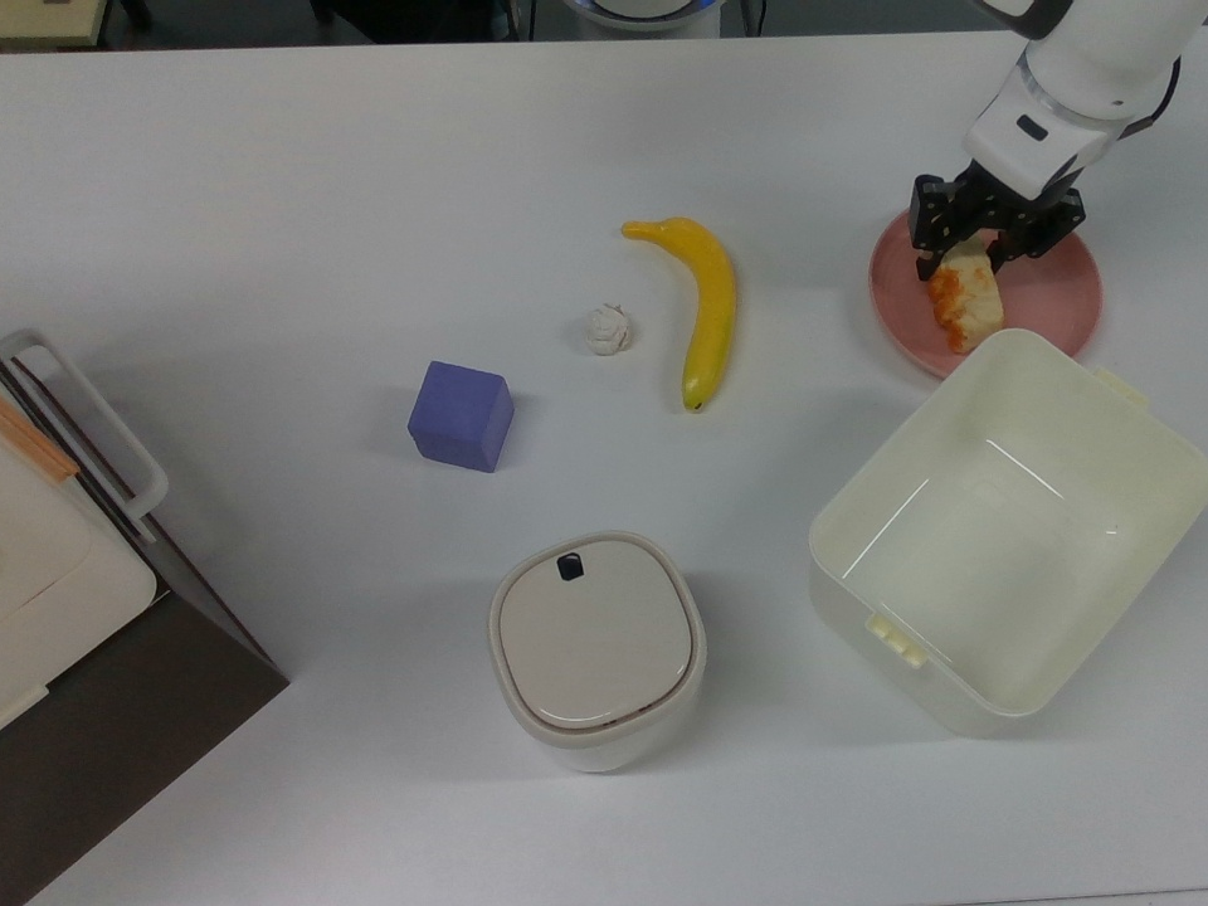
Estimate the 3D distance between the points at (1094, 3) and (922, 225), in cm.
22.5
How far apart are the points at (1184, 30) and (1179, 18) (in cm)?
1.5
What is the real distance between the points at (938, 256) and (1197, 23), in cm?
27.5
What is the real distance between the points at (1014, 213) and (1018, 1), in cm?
19.1
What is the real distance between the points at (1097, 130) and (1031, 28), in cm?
8.2
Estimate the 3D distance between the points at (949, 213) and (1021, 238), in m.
0.06
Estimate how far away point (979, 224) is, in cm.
87.4
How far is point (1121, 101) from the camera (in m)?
0.73
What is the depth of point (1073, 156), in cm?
74.9
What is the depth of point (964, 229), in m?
0.88
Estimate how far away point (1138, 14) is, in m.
0.67
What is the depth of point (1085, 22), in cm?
69.7
